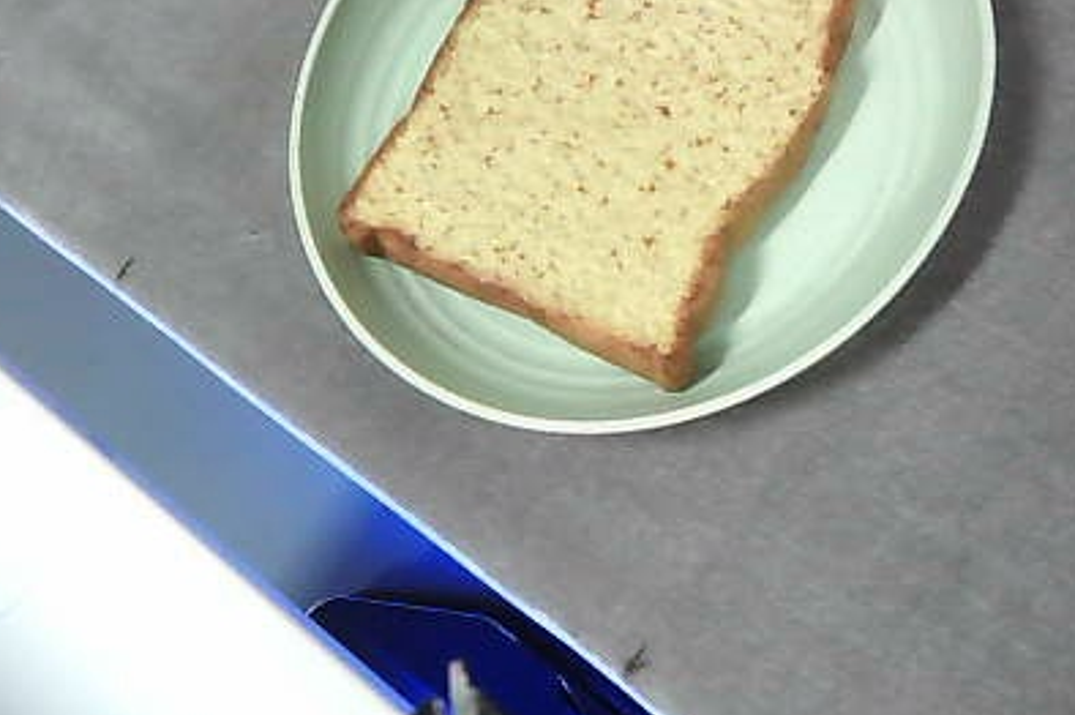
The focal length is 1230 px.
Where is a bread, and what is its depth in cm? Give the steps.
Location: (615, 99)
Opposite edges: (459, 16), (789, 179)
Size in the image = √((789 − 459)² + (179 − 16)²) = 368 px
Real size ≈ 11.3 cm
Distance = focal length × real size / size in the image = 1230 × 11.3 / 368 = 37.8 cm
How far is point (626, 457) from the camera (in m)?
0.352
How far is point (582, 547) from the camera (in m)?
0.350
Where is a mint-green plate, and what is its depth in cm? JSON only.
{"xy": [901, 173], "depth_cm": 33.8}
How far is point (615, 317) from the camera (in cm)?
33.8
